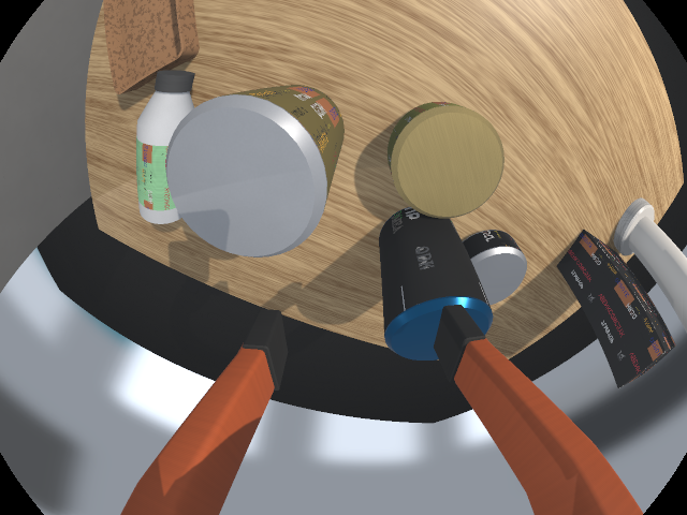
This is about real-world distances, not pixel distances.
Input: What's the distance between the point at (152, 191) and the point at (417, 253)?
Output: around 20.7 cm
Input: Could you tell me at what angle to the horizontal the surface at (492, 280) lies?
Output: around 0°
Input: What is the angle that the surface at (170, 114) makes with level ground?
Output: around 48°
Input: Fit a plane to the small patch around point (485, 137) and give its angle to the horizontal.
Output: around 0°
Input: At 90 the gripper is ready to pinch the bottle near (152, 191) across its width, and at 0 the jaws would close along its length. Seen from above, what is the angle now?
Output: around 66°
